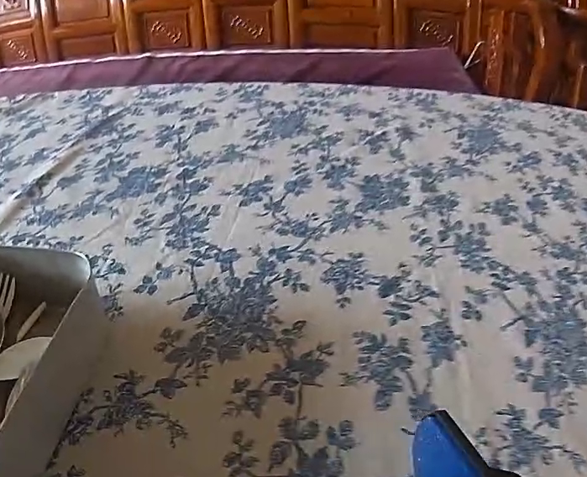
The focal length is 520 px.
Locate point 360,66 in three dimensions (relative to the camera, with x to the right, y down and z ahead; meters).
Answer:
(0.159, -0.382, 1.109)

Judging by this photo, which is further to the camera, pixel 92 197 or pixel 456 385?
pixel 92 197

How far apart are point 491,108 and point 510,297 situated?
14.99 inches

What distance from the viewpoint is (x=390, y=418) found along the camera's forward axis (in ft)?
0.895

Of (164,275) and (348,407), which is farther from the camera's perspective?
(164,275)

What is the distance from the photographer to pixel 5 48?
1.336 m

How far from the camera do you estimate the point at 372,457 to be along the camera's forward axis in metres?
0.253

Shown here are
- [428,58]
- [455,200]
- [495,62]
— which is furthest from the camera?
[428,58]

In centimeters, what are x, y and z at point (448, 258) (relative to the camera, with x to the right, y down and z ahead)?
(12.1, 1.4, 39.0)

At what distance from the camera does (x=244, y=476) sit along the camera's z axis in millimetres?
243

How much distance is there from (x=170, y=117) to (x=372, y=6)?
0.821m

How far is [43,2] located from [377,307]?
4.660 ft

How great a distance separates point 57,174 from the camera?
50.5cm

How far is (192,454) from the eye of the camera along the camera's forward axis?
251mm

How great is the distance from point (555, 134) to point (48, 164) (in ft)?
2.015

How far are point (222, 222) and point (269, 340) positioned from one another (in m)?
0.138

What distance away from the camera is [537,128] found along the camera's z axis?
607 mm

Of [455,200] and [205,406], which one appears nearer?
[205,406]

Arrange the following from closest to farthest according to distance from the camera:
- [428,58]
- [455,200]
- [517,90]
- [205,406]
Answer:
[205,406] < [455,200] < [517,90] < [428,58]

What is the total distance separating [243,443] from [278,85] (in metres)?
0.544

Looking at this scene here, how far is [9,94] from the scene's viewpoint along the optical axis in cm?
110.4

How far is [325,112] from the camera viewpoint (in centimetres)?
62.1

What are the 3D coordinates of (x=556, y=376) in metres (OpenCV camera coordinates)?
(0.172, 0.083, 0.294)
